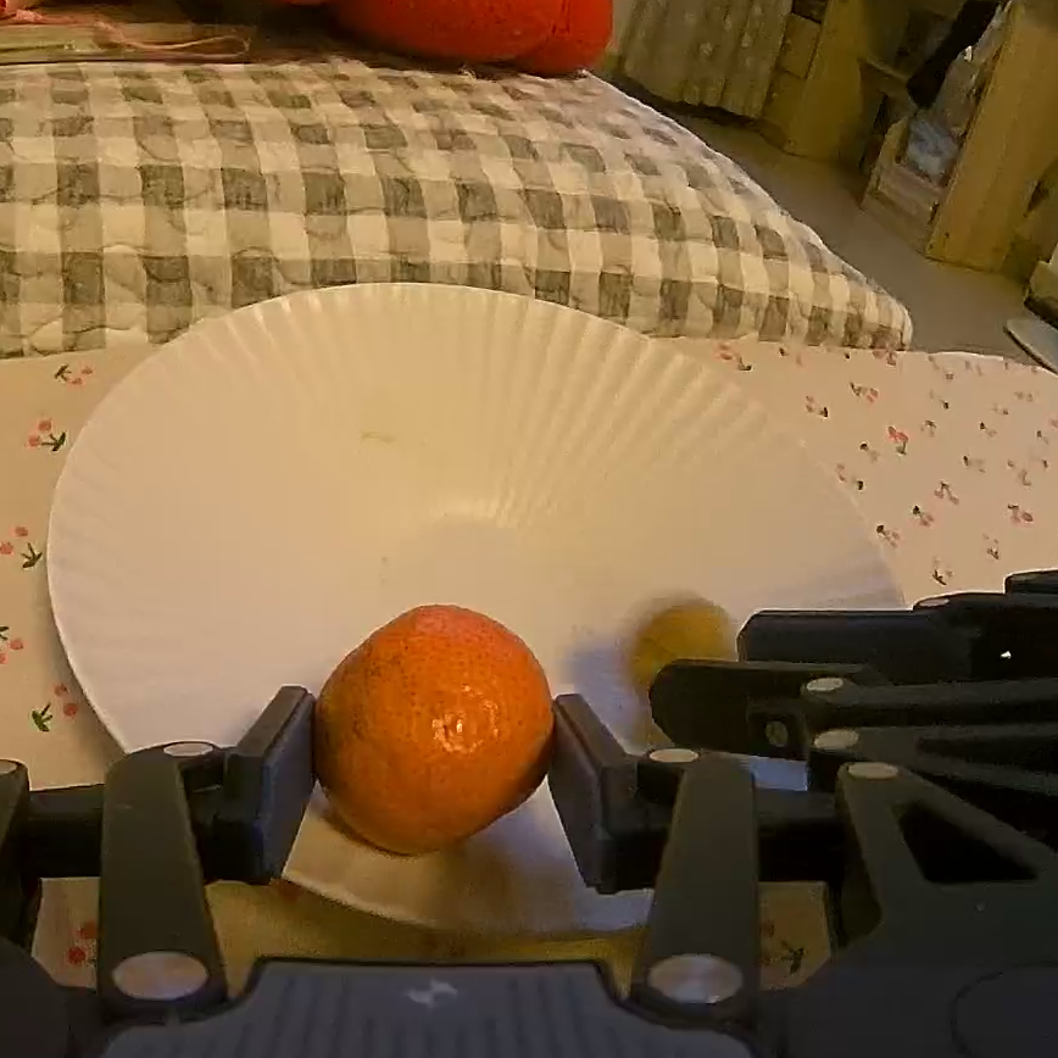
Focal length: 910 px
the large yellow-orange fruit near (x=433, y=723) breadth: 3.9 cm.
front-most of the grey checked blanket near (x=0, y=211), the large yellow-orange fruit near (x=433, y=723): The large yellow-orange fruit.
